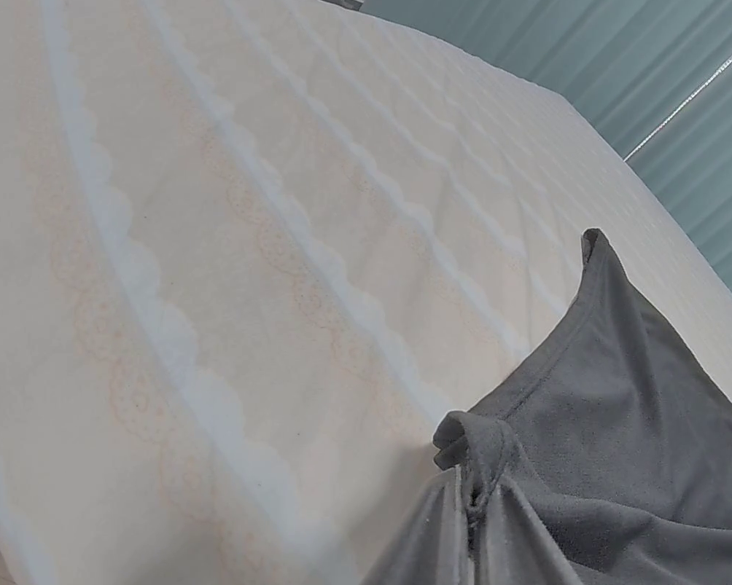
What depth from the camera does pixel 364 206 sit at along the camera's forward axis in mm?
215

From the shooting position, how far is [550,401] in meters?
0.182

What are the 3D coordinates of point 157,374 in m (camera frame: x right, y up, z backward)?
(-0.069, -0.026, -0.120)

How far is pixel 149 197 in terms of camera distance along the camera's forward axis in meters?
0.154

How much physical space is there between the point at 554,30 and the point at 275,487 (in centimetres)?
182.5

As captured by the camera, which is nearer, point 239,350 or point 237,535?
point 237,535

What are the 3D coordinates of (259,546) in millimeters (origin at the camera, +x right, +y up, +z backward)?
(-36, -75, -103)

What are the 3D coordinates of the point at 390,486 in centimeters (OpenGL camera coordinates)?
(0.6, -7.1, -13.0)

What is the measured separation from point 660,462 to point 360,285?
231 millimetres

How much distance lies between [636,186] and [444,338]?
96.9 cm

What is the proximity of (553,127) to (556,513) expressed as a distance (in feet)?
2.362

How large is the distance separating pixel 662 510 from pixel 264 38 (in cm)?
45.2

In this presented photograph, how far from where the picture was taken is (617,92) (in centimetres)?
117.6

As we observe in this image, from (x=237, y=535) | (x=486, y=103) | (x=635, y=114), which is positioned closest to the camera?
(x=237, y=535)

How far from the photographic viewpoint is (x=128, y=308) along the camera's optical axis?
12.6 cm

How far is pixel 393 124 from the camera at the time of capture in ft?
0.961

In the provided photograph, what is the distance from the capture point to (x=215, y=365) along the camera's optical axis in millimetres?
131

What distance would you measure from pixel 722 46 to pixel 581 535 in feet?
5.646

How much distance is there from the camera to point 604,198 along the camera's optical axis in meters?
0.516

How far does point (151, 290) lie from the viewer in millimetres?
134

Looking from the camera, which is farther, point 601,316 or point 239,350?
point 601,316

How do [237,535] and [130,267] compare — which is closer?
[237,535]

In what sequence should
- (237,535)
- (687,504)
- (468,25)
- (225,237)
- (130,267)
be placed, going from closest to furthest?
(237,535), (130,267), (225,237), (687,504), (468,25)
